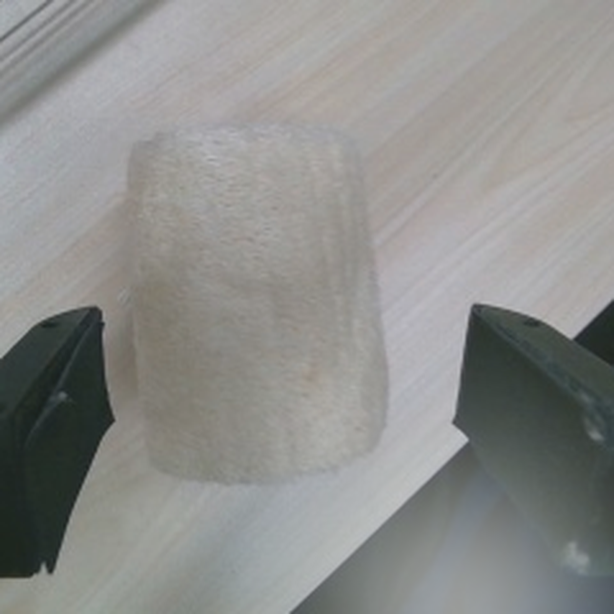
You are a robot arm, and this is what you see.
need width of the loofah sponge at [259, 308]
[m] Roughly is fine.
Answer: About 0.06m.
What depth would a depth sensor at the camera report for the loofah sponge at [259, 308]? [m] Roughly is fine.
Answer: About 0.12m.
